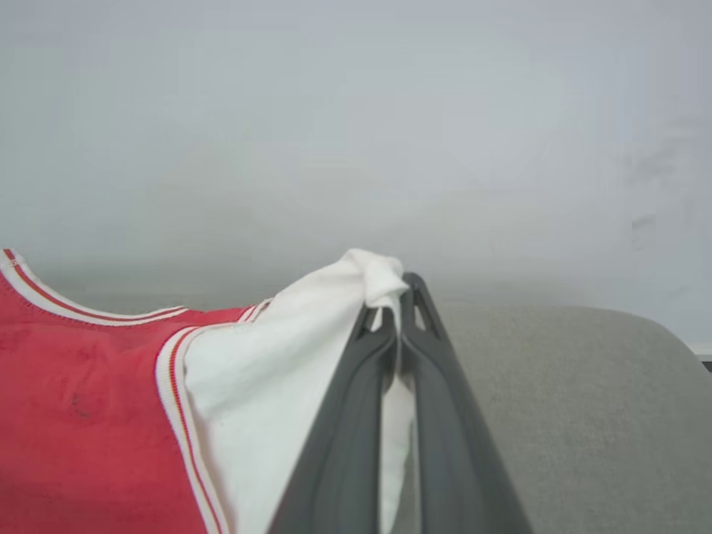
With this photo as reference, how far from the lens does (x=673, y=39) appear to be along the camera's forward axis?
0.335 metres

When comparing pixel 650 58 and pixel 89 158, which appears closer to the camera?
pixel 650 58

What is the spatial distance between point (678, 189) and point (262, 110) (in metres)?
0.552

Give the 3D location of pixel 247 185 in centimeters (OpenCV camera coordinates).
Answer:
(-15.0, -11.5, 51.8)

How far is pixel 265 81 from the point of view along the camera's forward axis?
0.428m

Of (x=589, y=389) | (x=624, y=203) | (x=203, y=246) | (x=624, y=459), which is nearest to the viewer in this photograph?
(x=624, y=459)

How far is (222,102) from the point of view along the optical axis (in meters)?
0.451

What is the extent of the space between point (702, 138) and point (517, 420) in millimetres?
416

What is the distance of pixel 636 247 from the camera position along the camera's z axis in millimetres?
495

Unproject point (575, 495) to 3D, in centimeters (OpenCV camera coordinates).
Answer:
(17.0, 17.8, 26.0)

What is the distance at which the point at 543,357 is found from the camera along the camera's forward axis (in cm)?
36.0

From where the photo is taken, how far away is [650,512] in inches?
9.64

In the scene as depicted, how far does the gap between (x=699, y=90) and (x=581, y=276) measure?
28.7 centimetres

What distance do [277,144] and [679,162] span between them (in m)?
0.517

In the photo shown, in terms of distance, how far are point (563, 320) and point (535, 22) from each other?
0.329 meters

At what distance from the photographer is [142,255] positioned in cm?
63.2

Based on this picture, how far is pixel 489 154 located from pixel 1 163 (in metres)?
0.696

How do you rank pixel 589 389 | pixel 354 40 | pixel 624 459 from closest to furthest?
pixel 624 459, pixel 589 389, pixel 354 40

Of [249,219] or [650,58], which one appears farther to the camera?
[249,219]

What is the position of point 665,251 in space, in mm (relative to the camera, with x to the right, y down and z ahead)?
(467, -23, 493)

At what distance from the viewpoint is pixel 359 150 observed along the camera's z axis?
46.4cm

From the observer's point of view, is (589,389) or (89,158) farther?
(89,158)

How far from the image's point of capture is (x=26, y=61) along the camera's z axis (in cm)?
45.0
